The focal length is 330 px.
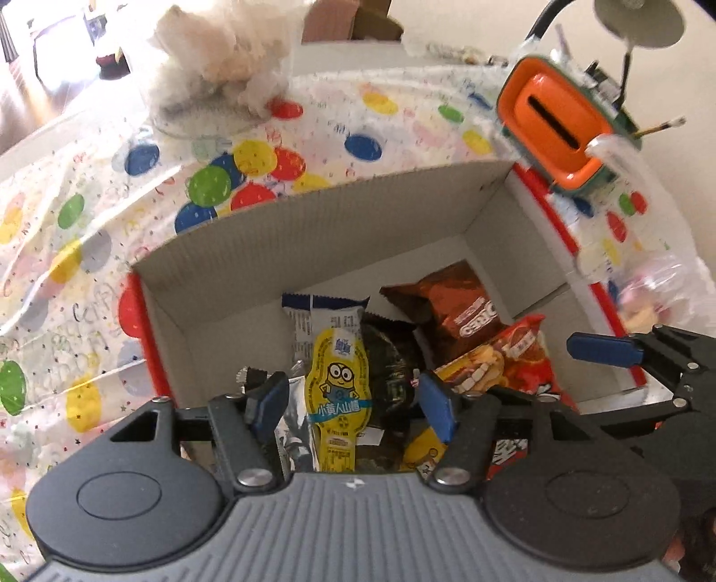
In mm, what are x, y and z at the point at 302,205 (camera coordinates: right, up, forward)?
(-29, 52, 183)

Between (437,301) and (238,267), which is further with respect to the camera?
(437,301)

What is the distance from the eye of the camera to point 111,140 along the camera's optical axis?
11.72 inches

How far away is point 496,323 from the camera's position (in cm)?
22.8

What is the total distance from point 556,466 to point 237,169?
34.4cm

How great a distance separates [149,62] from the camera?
23.5 cm

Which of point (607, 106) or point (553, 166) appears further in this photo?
point (553, 166)

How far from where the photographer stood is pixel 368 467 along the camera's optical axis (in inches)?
7.65

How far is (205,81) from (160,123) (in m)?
0.09

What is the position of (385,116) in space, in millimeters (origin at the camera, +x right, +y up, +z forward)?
(40, 236, 389)

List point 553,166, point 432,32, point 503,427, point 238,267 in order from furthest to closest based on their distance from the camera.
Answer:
point 432,32 → point 553,166 → point 238,267 → point 503,427

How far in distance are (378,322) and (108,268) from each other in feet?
0.80

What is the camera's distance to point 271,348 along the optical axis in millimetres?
244

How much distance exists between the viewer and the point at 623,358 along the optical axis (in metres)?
0.16

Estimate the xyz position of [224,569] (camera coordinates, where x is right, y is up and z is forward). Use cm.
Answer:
(-1.9, -4.0, 3.5)

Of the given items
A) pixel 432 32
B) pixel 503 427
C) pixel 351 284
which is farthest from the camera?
pixel 432 32

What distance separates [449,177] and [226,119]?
0.27 meters

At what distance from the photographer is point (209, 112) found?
32.4cm

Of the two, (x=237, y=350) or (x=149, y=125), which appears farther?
(x=149, y=125)

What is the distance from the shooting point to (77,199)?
260 millimetres

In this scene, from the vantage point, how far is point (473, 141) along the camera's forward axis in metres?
0.41

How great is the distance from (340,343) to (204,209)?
0.599 feet

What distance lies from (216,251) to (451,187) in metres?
0.17
